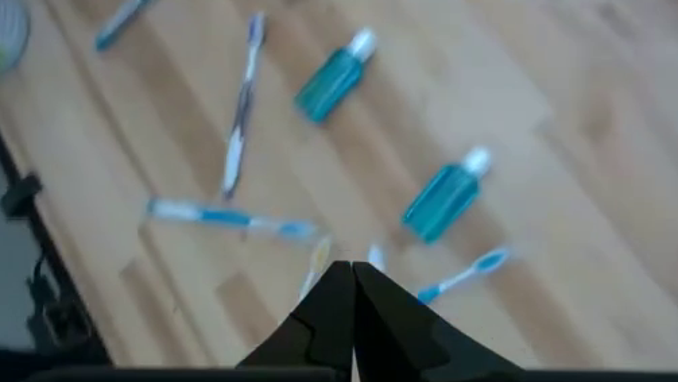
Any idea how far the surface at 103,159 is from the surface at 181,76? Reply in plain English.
About 130 mm apart.
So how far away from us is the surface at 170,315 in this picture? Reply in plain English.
It's roughly 440 mm from the lens.
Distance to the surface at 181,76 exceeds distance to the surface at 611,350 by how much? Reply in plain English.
I'd say 104 mm.
